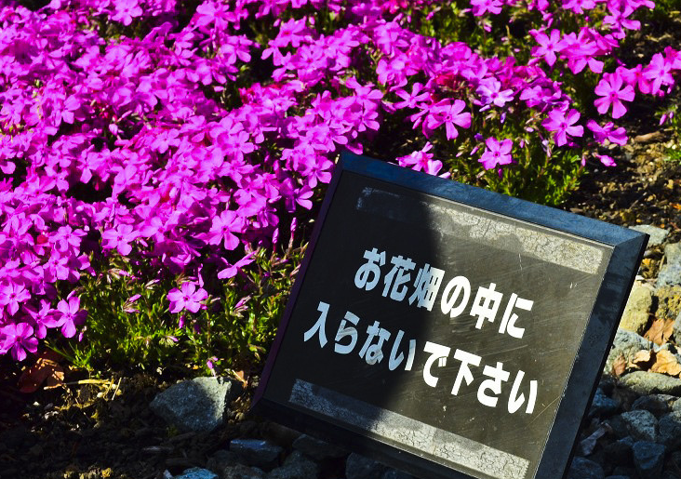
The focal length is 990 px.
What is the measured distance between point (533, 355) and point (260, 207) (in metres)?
1.65

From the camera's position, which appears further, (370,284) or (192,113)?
(192,113)

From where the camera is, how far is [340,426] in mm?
2482

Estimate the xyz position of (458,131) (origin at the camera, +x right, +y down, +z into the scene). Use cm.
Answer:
(51, -47, 431)

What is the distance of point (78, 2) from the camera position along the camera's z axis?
5202mm

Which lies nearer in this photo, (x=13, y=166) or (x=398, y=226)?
(x=398, y=226)

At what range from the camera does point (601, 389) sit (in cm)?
352

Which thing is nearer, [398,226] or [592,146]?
[398,226]

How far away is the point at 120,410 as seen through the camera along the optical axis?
3543 millimetres

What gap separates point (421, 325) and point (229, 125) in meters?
1.82

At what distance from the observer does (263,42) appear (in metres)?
5.09

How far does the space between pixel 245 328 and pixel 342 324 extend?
3.52 ft

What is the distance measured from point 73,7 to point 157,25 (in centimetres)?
45

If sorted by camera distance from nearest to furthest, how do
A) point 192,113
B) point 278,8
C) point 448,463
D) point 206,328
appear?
point 448,463 → point 206,328 → point 192,113 → point 278,8

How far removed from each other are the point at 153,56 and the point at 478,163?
5.19 ft

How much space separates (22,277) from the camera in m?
3.63

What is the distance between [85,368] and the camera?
3.69 m

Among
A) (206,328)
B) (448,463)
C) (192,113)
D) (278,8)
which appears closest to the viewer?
(448,463)

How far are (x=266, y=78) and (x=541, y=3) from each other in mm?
1422

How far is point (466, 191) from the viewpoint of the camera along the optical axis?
2.47 m

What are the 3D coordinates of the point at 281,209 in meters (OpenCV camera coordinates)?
(-0.25, -0.13, 4.20)

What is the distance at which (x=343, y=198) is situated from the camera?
2.61 metres

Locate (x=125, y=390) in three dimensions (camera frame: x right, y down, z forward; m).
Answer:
(-0.78, 0.55, 3.61)
